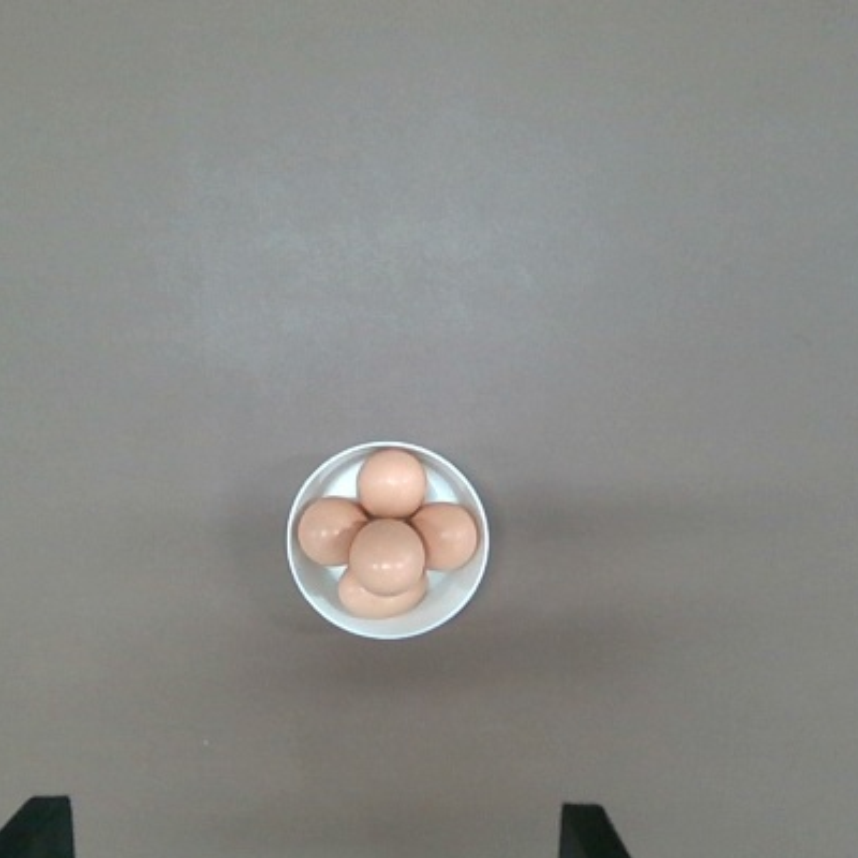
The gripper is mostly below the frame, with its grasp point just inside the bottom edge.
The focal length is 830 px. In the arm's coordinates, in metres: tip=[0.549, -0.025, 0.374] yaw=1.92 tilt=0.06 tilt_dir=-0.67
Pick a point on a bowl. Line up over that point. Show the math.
Bowl: at (309, 590)
Going straight down, the gripper lands at: (382, 540)
Gap right in the image ≈ -0.046 m
Gap up in the image ≈ -0.034 m
Image right, in the arm's axes = (cos(yaw), sin(yaw)) = (cos(1.92), sin(1.92)) = (-0.342, 0.940)
Image up, in the arm's axes = (-sin(yaw), cos(yaw)) = (-0.940, -0.342)
Move = gap right · image right + gap up · image up = -0.046 · (-0.342, 0.940) + (-0.034) · (-0.940, -0.342) = (0.048, -0.032) m
Target = tip + move = (0.549, -0.025) + (0.048, -0.032) = (0.597, -0.057) m
Distance to move = √(0.048² + (-0.032)²) = 0.058 m
Lined up before moving (within 0.02 m)? 0.058 ≥ 0.02, so no
